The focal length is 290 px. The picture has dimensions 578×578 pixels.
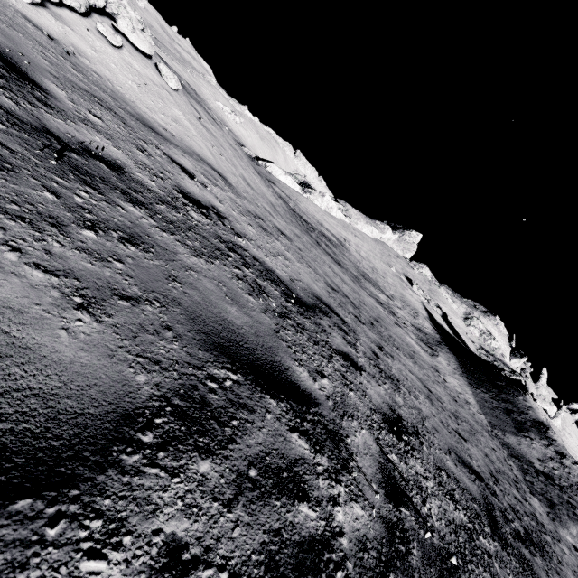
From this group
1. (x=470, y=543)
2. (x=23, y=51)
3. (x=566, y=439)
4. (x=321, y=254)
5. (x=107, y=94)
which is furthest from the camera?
(x=566, y=439)

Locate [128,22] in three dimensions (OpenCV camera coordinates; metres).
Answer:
(-3.74, -6.22, 6.73)

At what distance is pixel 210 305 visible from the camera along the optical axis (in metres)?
2.34

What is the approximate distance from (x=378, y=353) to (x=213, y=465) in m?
6.15

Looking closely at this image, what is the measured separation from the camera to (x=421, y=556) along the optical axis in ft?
6.61

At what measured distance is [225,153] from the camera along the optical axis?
8859 millimetres

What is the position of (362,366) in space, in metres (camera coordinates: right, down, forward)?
(1.19, 1.25, 4.68)

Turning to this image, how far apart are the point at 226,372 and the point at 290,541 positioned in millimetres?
897

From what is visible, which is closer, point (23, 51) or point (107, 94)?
point (23, 51)

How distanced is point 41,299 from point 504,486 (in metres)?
10.2

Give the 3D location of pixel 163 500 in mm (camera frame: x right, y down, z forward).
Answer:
(-440, 739, 1009)

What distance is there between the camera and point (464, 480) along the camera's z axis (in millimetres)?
4559

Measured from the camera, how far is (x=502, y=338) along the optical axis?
46406mm

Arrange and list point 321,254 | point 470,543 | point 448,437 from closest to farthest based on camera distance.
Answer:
point 470,543
point 448,437
point 321,254

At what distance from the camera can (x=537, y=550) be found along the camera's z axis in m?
4.95

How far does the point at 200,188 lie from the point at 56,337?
4.20 meters

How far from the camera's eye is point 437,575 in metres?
1.98

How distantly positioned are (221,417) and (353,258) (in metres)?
25.1

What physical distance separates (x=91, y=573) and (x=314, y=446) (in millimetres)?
1437

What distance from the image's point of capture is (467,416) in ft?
39.2

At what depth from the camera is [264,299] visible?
11.2 feet

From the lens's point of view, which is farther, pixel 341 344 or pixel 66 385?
pixel 341 344
